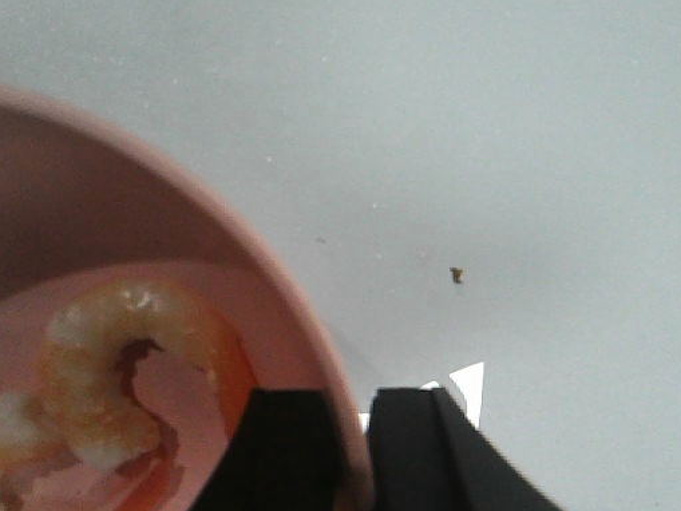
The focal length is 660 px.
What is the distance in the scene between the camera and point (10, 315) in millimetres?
152

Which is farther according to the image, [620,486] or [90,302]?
[620,486]

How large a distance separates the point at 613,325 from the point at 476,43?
0.251 ft

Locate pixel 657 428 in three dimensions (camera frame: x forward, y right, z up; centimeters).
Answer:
(16.8, 8.0, -4.4)

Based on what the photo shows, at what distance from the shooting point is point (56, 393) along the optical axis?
147 mm

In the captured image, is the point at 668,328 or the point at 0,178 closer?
the point at 0,178

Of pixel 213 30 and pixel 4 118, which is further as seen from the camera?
pixel 213 30

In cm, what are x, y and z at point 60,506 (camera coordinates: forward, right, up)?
(14.9, -6.3, -5.7)

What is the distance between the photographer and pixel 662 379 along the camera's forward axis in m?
0.17

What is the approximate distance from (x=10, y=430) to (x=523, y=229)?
12.6 cm

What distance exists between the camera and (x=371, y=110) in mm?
154

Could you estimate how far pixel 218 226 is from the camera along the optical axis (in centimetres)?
15.4

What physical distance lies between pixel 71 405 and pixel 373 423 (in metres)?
0.08

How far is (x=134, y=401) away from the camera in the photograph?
0.15m

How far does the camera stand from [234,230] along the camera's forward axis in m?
0.15

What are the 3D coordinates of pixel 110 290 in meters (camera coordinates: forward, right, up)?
(0.146, -0.051, -0.008)

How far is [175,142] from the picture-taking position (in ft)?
0.50

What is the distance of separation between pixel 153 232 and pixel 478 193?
0.253ft

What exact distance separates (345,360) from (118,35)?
0.09m

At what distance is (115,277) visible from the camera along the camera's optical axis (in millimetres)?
155
